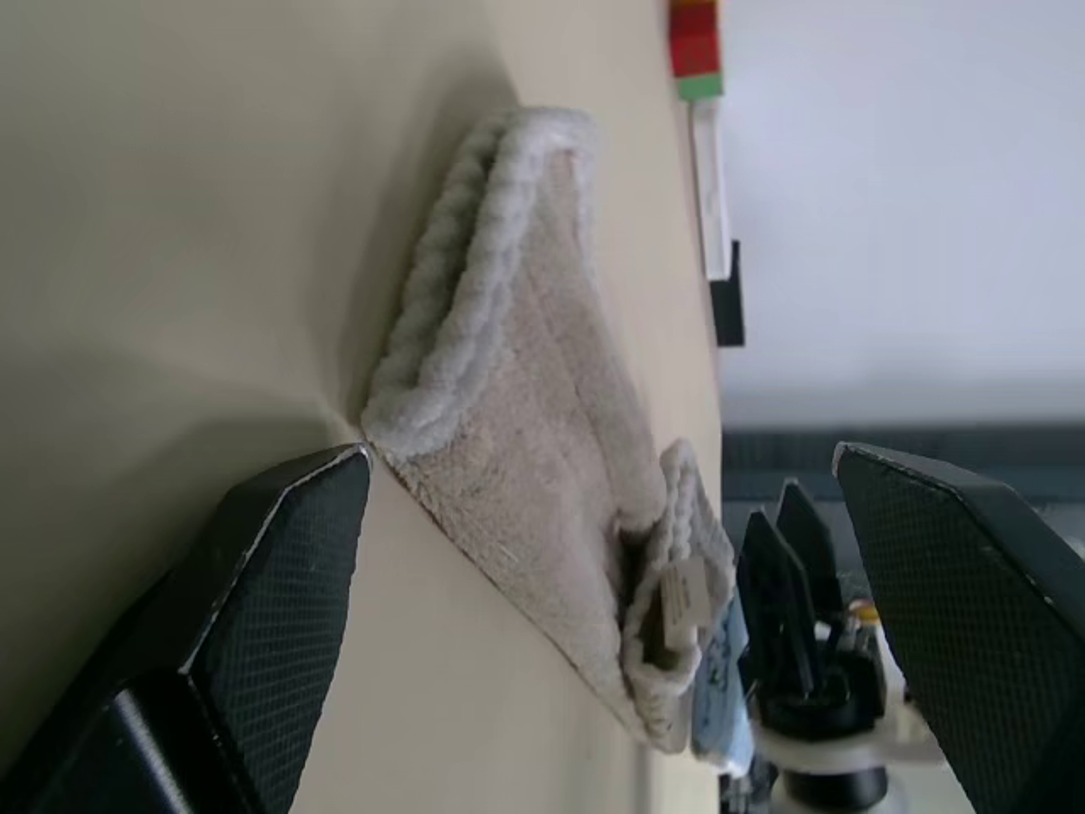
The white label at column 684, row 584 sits 241 mm from the camera.
